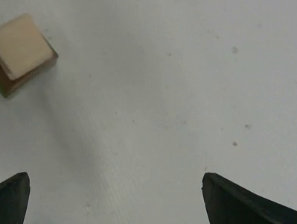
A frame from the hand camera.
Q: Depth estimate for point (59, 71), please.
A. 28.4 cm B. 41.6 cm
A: A
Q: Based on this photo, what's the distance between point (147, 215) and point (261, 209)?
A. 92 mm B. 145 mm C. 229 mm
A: C
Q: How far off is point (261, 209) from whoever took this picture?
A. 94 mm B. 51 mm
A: A
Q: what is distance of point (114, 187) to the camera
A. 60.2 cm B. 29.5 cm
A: B
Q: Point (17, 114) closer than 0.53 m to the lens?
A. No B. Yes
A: B
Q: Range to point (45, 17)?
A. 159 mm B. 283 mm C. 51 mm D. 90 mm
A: B
